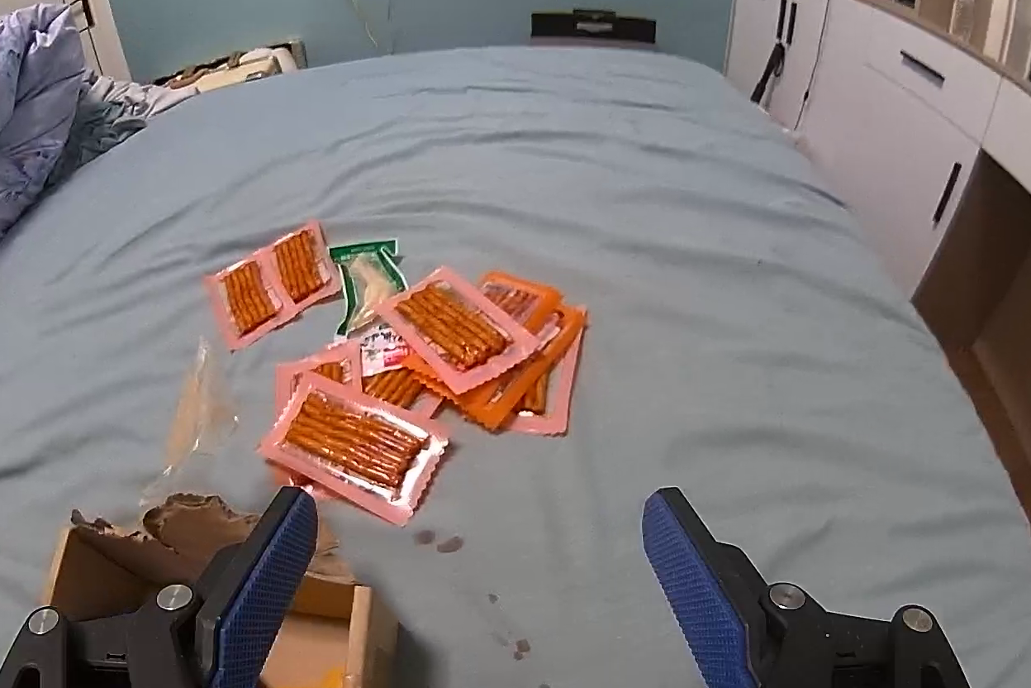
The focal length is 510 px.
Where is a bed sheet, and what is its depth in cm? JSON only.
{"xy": [757, 370], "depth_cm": 31.6}
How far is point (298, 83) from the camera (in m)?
0.806
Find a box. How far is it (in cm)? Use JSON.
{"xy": [101, 571], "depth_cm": 21.4}
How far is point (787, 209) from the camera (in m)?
0.443
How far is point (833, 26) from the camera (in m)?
0.858
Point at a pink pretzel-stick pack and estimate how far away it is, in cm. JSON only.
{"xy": [454, 329], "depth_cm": 34.5}
